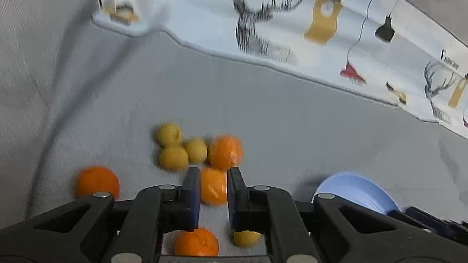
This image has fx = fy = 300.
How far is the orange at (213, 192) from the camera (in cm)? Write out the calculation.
Real size: about 3.8 cm
Endpoints: (213, 167), (213, 206)
Size in the image = 206 - 167 = 39 px
Depth = focal length * real size / size in the image = 300 * 3.8 / 39 = 29.2 cm
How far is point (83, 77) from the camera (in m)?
0.328
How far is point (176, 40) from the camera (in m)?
0.429
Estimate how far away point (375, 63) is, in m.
0.647
